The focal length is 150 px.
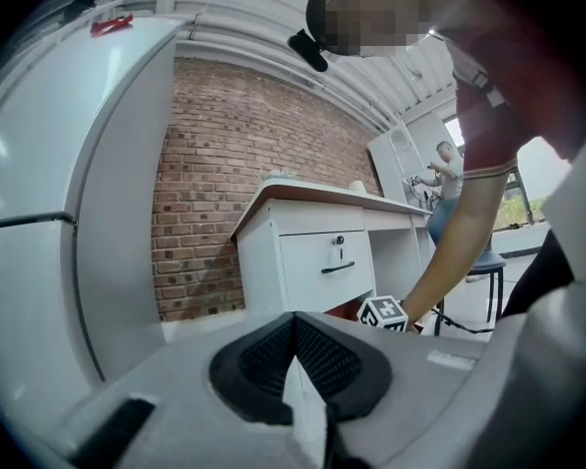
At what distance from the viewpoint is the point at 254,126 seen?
969mm

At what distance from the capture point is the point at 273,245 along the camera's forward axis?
0.308 m

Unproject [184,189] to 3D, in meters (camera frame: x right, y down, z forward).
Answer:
(-0.571, -0.246, 0.677)

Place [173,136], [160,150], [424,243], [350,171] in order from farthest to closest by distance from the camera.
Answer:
[350,171] > [424,243] > [173,136] > [160,150]

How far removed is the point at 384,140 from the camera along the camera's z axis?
1552mm

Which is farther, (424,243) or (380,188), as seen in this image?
(380,188)

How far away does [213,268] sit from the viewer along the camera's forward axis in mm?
690

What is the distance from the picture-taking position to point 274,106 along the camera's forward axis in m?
1.116

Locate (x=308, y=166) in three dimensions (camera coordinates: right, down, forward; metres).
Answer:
(0.131, -0.554, 1.168)

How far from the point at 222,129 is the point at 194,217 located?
0.636 metres

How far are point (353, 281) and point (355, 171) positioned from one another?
59.27 inches

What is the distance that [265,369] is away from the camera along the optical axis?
6.4 centimetres

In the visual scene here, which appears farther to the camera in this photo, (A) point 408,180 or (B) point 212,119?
(A) point 408,180

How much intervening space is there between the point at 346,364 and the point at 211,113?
131.9 cm

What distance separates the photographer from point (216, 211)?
749mm

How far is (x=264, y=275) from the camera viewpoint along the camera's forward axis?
38.0 cm

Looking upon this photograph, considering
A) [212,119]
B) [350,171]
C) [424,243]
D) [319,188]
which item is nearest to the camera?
[319,188]

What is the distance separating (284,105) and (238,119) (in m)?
0.561

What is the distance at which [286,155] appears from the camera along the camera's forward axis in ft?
3.502

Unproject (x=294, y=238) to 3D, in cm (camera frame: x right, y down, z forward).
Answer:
(0.4, 1.0, 32.3)

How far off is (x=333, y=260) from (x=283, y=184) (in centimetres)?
22.5

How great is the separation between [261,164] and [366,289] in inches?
36.69

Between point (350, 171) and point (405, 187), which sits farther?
point (405, 187)
